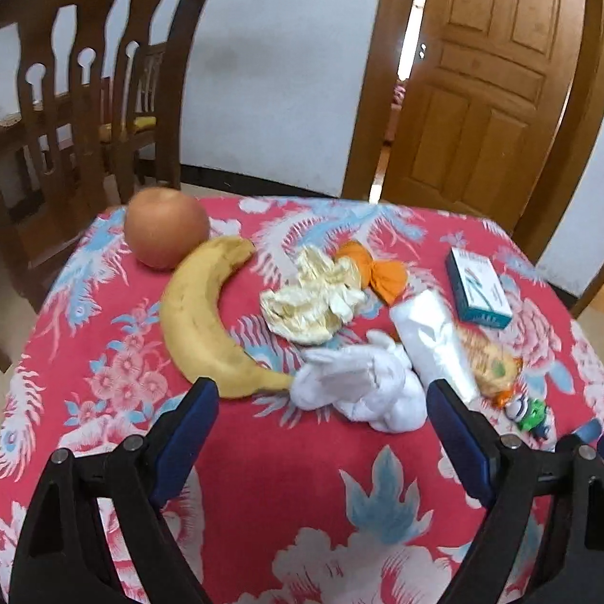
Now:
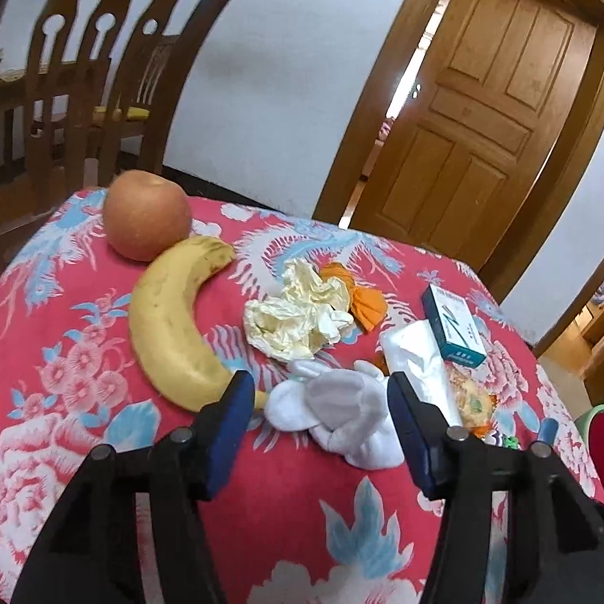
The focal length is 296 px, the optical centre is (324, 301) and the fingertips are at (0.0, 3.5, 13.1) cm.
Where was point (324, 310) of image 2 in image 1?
[336, 291]
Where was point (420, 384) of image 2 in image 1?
[432, 354]
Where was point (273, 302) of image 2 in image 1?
[286, 290]
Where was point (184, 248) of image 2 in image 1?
[202, 252]
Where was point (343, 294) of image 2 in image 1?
[355, 273]
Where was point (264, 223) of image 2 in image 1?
[282, 211]
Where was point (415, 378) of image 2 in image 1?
[427, 348]
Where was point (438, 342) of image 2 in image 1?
[456, 308]
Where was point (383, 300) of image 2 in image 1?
[404, 270]
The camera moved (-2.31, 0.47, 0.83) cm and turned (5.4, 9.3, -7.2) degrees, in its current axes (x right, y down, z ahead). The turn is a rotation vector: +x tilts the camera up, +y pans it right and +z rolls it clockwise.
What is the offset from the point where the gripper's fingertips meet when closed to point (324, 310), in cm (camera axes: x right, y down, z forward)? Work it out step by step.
Match in image 1: (336, 291)
Lens distortion: small
Corrected for the turn = (336, 291) rotated by (-5.4, -9.3, 7.2) degrees = (287, 317)
Parallax in x = 287 - 324 = -37 px
Pixels from centre = 287 - 324 = -37 px
Depth = (focal length · move right - pixels from centre · move ahead) / parallax = (296 · (-2.31) - (-37) · 0.83) / (-37) = (-683.76 - (-30.71)) / (-37) = -653.05 / (-37) = 17.6 cm
Right of the camera = (x - centre x) · depth / focal length = (324 - 324) · 17.6 / 296 = 0.0 cm
Down from the camera = (y - centre y) · depth / focal length = (310 - 301) · 17.6 / 296 = 0.5 cm
From the fingertips = (right, down, depth) - fingertips = (0.0, 0.5, 17.6) - (0.0, 3.5, 13.1) = (0.0, -3.0, 4.5) cm
Is that point where the fingertips would close? no
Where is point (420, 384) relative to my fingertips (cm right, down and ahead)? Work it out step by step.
Match in image 1: (432, 354)
Lens distortion: small
Corrected for the turn = (432, 354) rotated by (-5.4, -9.3, 7.2) degrees = (373, 390)
Parallax in x = 373 - 420 = -47 px
Pixels from centre = 373 - 324 = 49 px
Depth = (focal length · move right - pixels from centre · move ahead) / parallax = (296 · (-2.31) - 49 · 0.83) / (-47) = (-683.76 - 40.67) / (-47) = -724.43 / (-47) = 15.4 cm
Right of the camera ≈ 5.3 cm
Down from the camera ≈ 4.6 cm
From the fingertips = (right, down, depth) - fingertips = (5.3, 4.6, 15.4) - (0.0, 3.5, 13.1) = (5.3, 1.1, 2.3) cm
Is that point where the fingertips would close? no
